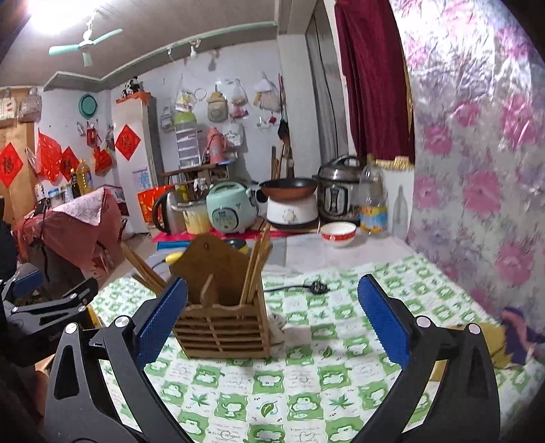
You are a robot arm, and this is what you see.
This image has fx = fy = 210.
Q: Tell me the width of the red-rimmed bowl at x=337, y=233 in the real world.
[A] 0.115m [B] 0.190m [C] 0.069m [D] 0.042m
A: A
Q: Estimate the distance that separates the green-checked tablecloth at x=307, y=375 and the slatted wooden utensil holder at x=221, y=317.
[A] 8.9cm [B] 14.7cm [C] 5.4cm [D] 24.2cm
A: B
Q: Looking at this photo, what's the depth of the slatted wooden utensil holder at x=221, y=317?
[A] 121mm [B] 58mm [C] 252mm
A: C
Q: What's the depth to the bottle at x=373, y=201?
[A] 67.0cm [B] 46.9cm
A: A
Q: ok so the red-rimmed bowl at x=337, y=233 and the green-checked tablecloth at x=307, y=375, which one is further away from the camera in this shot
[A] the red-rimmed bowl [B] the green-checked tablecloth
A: A
